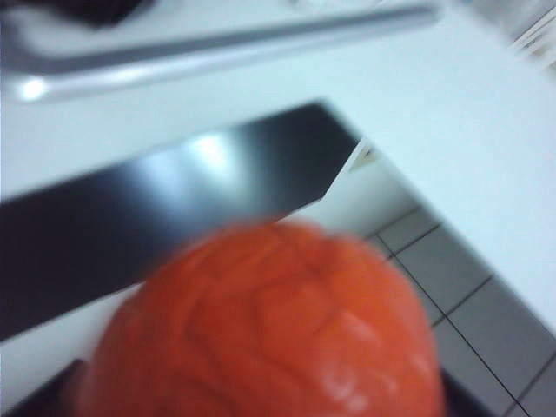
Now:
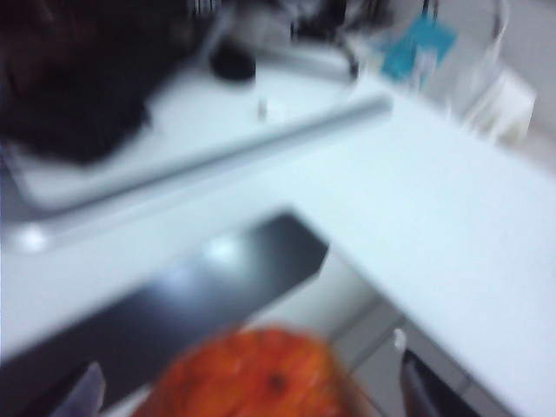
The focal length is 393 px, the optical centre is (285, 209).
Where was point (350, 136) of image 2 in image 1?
[391, 38]
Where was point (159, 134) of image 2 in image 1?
[177, 1]
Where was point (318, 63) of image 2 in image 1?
out of view
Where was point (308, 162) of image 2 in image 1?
[343, 57]
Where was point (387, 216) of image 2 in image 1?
[425, 126]
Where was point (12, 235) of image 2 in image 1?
[6, 81]
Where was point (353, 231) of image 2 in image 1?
[386, 135]
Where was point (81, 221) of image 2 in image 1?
[84, 77]
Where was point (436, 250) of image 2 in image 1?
[474, 167]
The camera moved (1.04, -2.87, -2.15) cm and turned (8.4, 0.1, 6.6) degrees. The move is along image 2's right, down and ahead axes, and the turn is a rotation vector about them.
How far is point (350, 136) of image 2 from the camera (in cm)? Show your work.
In image 1: (391, 38)
Lens distortion: small
Corrected for the turn = (391, 38) rotated by (-8.4, -0.1, -6.6) degrees = (369, 93)
Shift in y = 93 - 136 = -43 px
Pixels from centre = 93 - 209 = -116 px
Depth = (focal length * move down - pixels from centre * move ahead) / shift = (393 * (-2.87) - (-116) * (-2.15)) / (-43) = (-1127.91 - 249.4) / (-43) = -1377.31 / (-43) = 32.0 cm
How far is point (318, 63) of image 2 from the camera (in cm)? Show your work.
In image 1: out of view, so can't triangulate
Depth ≈ 40.5 cm
